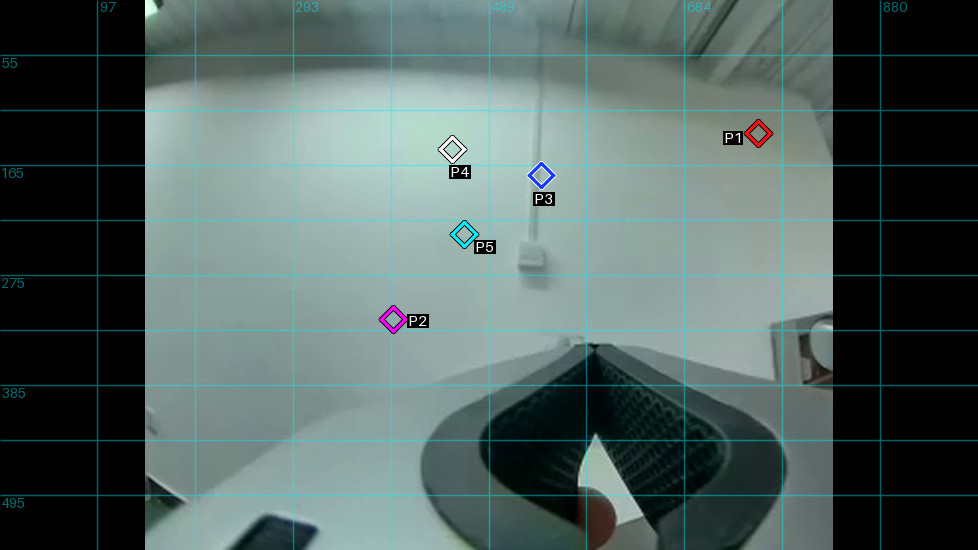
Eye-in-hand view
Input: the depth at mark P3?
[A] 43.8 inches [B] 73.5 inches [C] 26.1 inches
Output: A
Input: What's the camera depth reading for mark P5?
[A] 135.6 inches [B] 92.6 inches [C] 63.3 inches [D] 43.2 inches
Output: D
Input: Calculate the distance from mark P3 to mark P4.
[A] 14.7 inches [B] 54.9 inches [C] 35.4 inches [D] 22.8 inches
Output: A
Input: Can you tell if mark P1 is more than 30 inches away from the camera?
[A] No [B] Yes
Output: B
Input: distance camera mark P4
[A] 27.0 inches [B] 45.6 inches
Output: B
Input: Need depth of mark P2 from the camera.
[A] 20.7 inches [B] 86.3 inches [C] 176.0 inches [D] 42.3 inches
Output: D
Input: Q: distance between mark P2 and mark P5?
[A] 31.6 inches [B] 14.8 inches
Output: B
